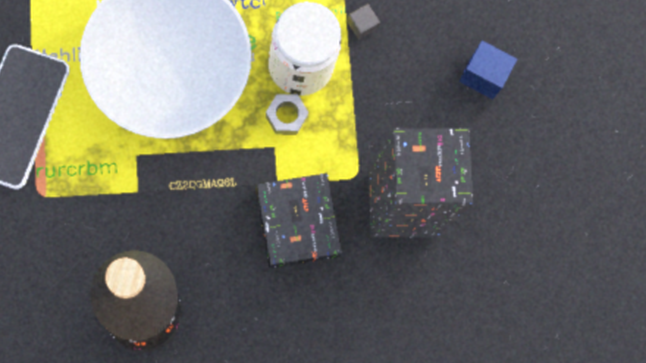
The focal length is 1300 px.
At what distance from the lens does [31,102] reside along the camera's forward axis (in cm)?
135.0

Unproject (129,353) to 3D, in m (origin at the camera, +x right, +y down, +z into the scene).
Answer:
(-0.195, 0.174, 1.316)

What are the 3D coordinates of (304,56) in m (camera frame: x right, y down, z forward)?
(-0.018, -0.122, 1.274)

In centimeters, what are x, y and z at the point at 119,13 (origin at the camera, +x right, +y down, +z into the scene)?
(-21.4, -17.6, 135.8)

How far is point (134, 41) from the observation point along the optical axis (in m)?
1.38

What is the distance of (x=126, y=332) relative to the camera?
3.704 feet

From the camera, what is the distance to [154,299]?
3.634 ft

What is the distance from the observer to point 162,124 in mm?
1347

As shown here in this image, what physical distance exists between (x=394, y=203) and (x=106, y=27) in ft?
1.26

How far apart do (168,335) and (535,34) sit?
1.692 ft

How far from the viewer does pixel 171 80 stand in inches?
53.98

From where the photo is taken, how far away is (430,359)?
1340mm

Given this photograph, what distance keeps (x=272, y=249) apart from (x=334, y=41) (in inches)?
8.60

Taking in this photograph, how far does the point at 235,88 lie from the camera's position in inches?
52.94

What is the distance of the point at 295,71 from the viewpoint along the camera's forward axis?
1295 millimetres
